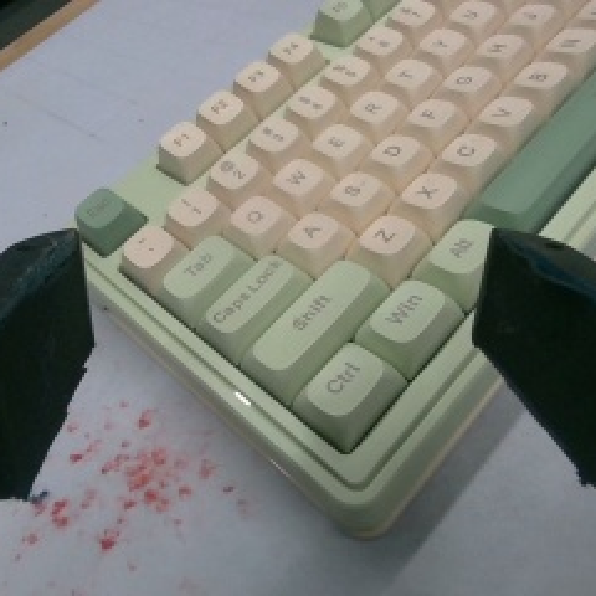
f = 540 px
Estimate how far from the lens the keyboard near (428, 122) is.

16.6 cm.

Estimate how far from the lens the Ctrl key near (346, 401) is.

12.2 cm.

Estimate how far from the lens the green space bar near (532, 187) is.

14.3 cm.

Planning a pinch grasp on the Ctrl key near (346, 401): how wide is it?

2.2 cm.

